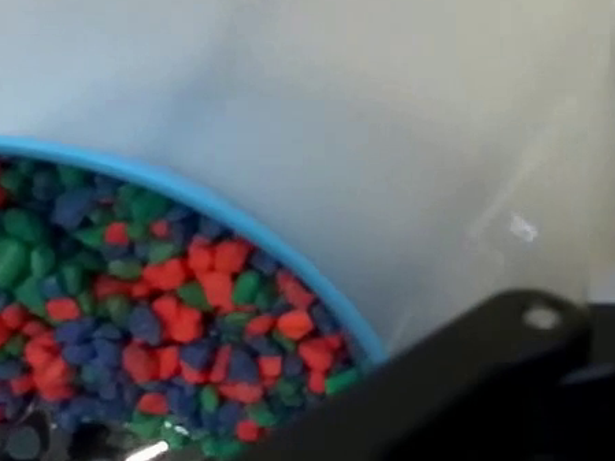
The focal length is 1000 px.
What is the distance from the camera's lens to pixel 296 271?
20.0 cm

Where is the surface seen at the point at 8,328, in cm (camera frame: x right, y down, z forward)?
(-6.3, 2.1, 23.6)

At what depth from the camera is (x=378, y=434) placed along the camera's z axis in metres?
0.101

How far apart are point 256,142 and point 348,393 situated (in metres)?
0.154

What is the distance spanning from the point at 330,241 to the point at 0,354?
81mm

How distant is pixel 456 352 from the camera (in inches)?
4.46

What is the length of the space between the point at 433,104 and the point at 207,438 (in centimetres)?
9.7

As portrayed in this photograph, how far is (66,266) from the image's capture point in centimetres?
23.0

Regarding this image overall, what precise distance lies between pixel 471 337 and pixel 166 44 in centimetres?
15.2

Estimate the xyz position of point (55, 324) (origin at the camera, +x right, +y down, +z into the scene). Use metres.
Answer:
(-0.053, 0.020, 0.238)

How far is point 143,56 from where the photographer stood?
0.249 m

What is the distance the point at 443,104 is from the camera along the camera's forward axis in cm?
25.0

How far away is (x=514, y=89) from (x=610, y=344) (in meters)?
0.137

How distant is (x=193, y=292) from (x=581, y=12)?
0.369 feet

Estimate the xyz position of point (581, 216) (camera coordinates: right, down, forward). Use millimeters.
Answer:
(73, -3, 263)

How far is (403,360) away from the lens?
0.371ft

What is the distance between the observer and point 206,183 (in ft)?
0.864

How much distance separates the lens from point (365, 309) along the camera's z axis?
277 mm
